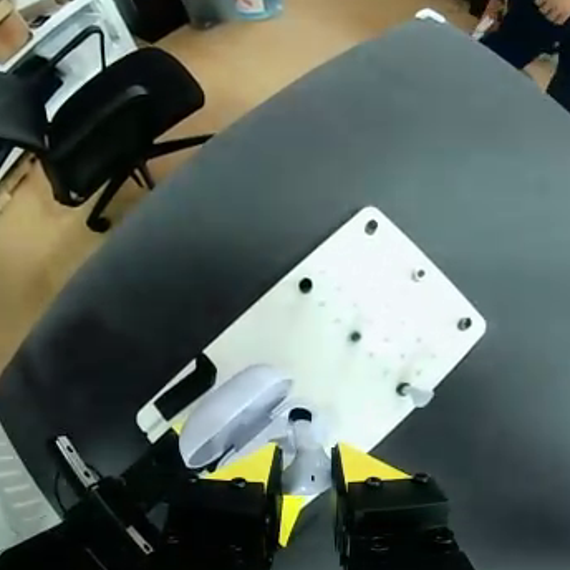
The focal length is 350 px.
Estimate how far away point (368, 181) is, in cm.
32.8
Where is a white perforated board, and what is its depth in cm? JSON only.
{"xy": [380, 290], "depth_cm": 30.3}
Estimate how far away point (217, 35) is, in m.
1.300
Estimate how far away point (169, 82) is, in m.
0.775
